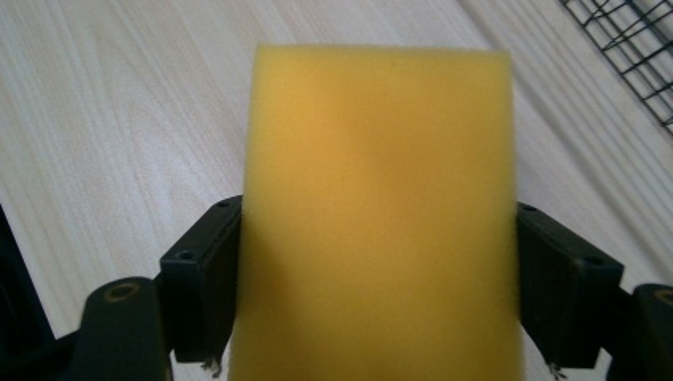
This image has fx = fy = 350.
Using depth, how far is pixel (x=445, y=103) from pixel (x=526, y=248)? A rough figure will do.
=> Roughly 40mm.
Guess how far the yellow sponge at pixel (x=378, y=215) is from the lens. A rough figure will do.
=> Roughly 84mm.
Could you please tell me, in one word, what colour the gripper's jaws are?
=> Black
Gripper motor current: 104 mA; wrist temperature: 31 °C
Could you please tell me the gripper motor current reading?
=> The gripper motor current is 104 mA.
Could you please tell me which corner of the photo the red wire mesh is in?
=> The mesh is black, not red; top right.
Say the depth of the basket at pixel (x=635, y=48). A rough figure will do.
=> Roughly 146mm.
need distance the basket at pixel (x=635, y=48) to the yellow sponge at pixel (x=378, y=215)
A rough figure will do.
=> Roughly 149mm.
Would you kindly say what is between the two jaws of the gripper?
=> A sponge-like block
